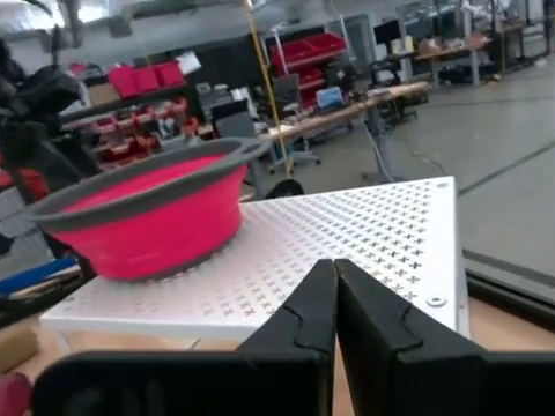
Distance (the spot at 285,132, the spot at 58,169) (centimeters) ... 206.6
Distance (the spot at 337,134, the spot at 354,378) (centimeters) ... 560.4
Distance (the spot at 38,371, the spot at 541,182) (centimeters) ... 291.0
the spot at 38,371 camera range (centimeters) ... 49.4
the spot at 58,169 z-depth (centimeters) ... 45.6
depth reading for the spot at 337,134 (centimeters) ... 550.1
